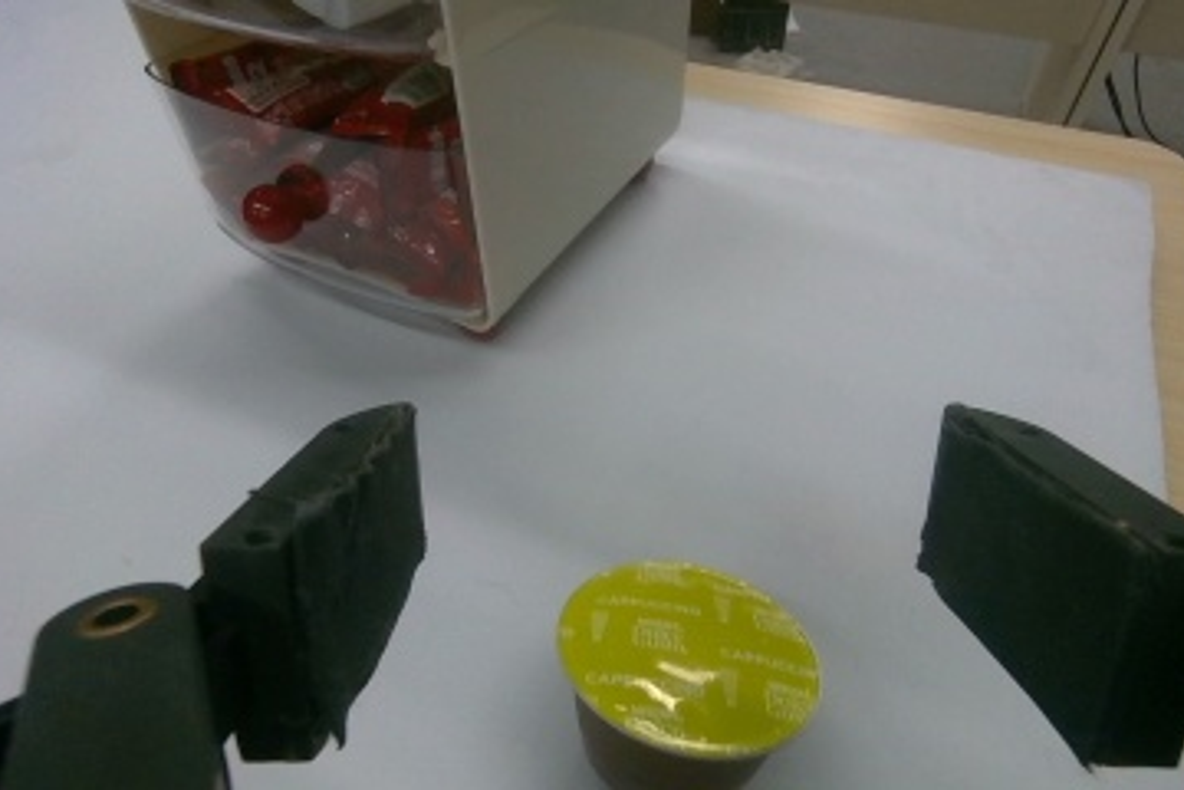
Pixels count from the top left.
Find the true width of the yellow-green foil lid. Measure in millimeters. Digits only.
51
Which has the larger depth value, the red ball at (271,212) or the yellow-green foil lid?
red ball
